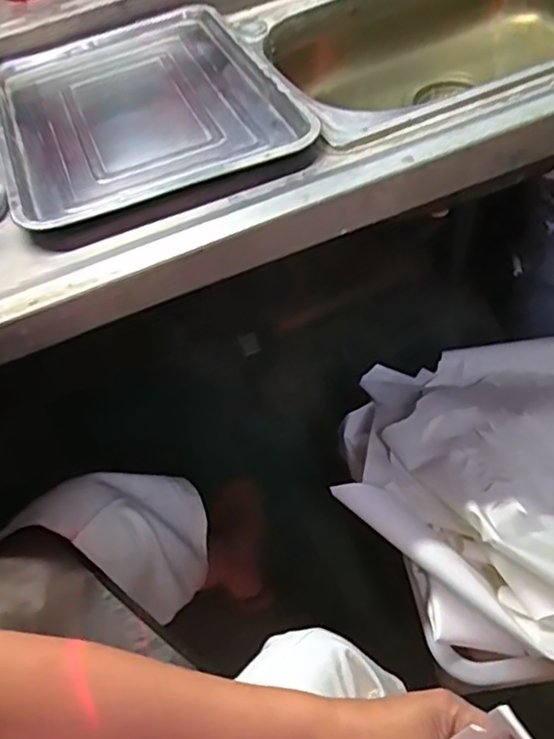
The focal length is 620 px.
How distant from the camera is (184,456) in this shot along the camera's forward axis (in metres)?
1.321

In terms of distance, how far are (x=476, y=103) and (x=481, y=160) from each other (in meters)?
0.055

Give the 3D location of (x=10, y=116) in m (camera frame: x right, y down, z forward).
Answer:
(-0.293, -0.274, 0.713)

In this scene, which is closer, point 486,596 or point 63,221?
point 63,221

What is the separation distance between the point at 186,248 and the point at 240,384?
2.746 feet

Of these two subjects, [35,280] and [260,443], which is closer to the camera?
[35,280]

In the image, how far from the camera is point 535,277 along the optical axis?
1.107m

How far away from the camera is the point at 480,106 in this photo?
59.2 cm

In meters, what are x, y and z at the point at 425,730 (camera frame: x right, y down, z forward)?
(0.091, 0.222, 0.363)

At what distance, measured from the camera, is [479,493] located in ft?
2.307

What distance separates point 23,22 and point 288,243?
0.515 metres

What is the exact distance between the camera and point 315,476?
46.03 inches

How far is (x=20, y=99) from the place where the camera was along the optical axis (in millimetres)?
790

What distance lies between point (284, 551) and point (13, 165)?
2.524ft

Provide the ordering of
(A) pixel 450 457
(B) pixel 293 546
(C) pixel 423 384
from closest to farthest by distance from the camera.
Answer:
(A) pixel 450 457 < (C) pixel 423 384 < (B) pixel 293 546

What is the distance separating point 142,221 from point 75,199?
0.071 m

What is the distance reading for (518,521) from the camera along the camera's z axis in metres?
0.682

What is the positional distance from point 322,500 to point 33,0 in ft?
2.927

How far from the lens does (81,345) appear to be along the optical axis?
113.3 centimetres

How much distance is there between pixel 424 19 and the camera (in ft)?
2.946

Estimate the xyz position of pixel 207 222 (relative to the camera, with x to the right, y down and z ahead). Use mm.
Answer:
(-59, -121, 541)

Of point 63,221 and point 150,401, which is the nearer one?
point 63,221

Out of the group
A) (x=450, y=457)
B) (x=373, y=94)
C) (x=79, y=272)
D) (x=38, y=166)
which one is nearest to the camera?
(x=79, y=272)
